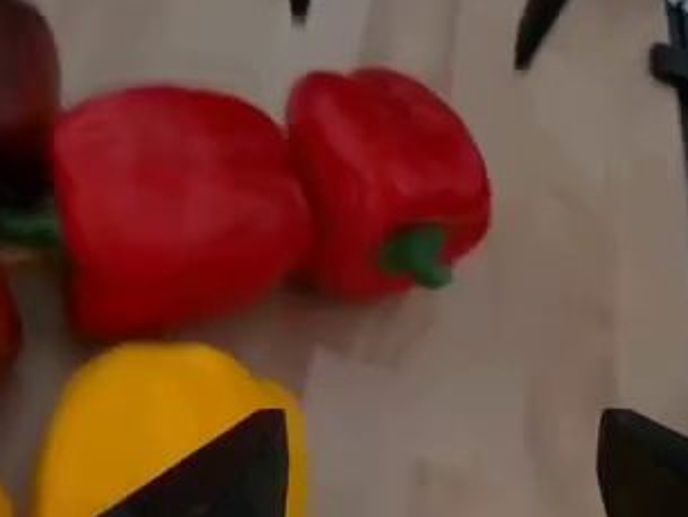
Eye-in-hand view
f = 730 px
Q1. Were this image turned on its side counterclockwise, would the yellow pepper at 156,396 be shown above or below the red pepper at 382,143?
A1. Below.

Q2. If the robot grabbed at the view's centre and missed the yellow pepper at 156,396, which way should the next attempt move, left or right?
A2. Left.

